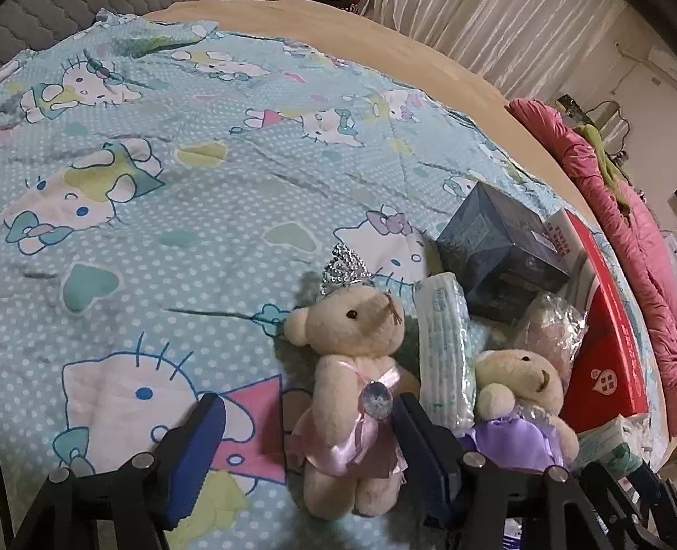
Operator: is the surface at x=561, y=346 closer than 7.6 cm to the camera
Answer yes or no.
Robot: no
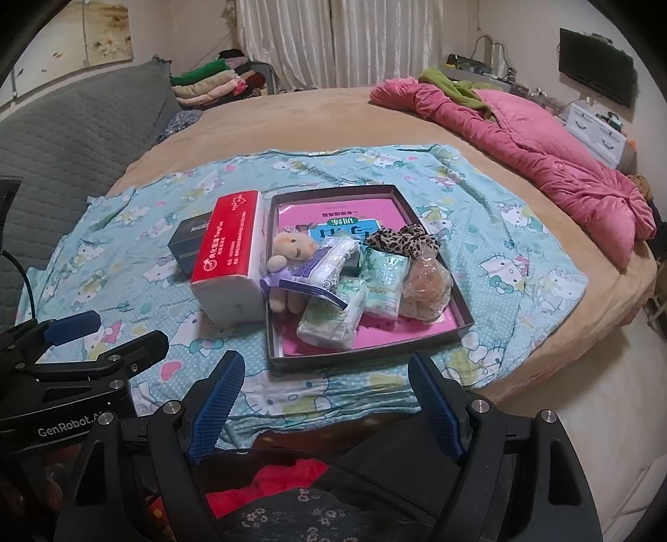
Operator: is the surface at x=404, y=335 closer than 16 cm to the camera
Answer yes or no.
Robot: no
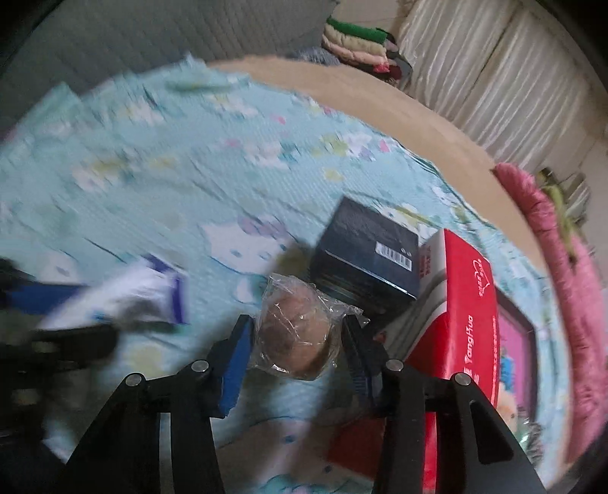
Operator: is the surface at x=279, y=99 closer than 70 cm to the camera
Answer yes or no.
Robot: yes
